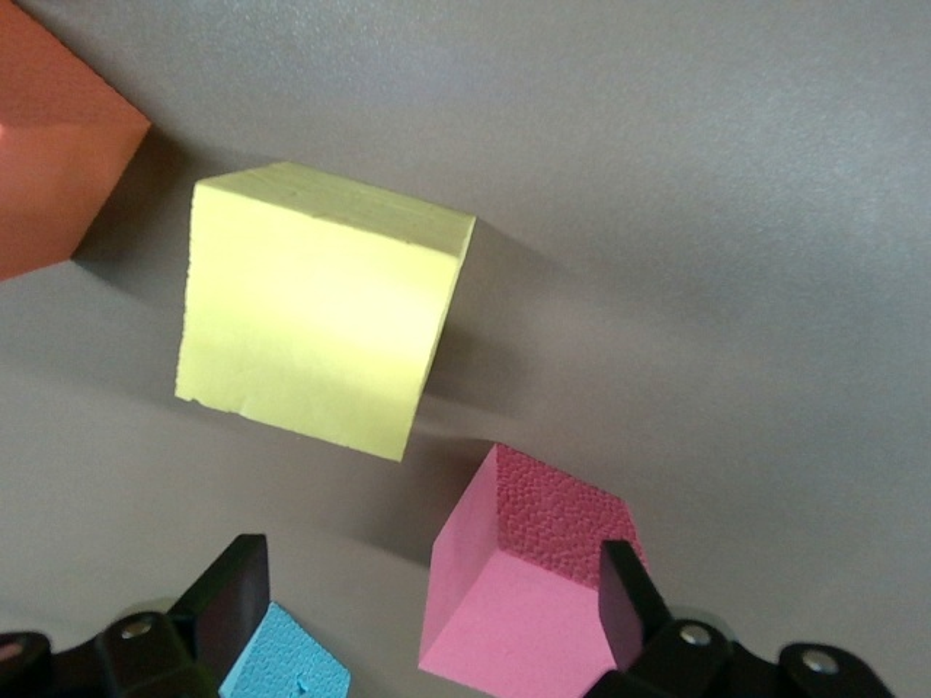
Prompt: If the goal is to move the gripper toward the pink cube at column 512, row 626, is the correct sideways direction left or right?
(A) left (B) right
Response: B

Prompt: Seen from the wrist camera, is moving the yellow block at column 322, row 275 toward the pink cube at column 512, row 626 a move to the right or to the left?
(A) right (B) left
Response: A

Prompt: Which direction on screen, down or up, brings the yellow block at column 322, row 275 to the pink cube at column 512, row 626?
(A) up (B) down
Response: B

